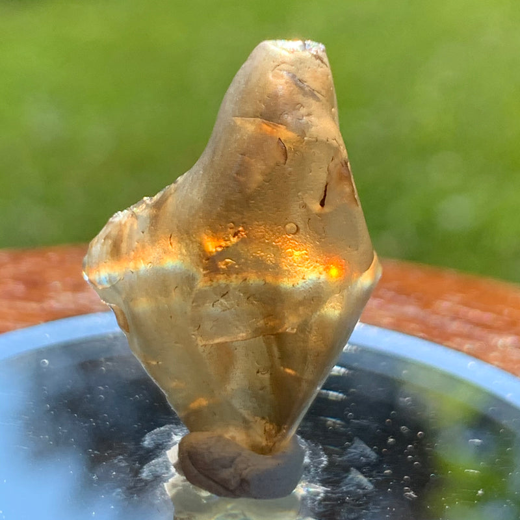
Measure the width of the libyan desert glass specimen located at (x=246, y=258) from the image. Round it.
2 centimetres

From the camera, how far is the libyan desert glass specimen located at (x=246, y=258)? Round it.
9 centimetres

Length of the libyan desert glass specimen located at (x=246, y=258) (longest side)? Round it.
3 centimetres

